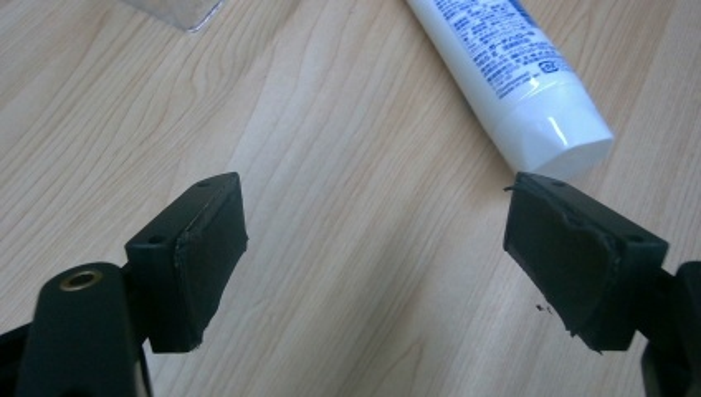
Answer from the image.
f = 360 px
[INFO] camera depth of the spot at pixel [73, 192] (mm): 166
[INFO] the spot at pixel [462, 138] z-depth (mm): 171
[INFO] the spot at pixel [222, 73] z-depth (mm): 186
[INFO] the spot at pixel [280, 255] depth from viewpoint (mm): 154
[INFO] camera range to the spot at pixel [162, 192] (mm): 165
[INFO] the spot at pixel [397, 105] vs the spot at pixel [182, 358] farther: spot at pixel [397, 105]
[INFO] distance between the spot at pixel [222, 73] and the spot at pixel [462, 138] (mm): 126
